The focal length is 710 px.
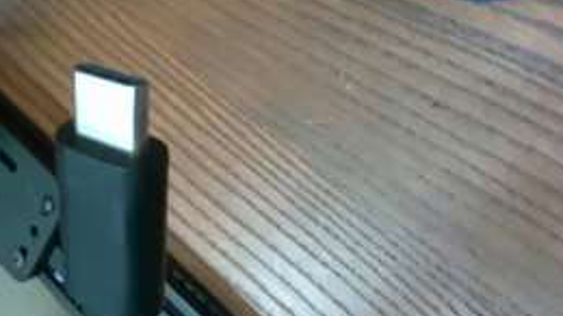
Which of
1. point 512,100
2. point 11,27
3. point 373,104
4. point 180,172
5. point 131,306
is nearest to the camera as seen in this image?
point 131,306

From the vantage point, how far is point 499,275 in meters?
0.293

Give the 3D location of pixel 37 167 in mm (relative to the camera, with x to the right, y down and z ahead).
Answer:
(-125, 5, 348)

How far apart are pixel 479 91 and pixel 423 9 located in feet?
0.125

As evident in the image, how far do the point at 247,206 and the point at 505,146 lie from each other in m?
0.113

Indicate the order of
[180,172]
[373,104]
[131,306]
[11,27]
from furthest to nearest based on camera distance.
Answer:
[11,27]
[180,172]
[373,104]
[131,306]

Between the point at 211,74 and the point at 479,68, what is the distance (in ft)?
0.380

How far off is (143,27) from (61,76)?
6.2cm

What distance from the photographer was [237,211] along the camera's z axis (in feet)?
1.101

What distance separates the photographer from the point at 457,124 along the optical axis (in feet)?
0.952

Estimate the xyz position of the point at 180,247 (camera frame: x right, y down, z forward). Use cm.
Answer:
(-5.1, 4.5, 35.3)

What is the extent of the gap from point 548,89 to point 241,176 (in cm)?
13.0

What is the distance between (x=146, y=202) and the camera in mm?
84

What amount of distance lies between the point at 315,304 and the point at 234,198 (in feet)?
0.195

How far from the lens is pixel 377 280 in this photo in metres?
0.313

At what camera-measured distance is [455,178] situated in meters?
0.294

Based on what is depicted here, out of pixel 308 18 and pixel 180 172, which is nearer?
pixel 308 18

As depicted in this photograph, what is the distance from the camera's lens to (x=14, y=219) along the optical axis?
0.362m

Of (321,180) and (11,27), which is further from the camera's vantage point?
(11,27)

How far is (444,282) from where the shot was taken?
0.302 meters

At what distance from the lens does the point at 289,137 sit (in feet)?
1.047

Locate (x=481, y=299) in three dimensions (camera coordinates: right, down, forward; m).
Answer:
(0.075, 0.055, 0.297)
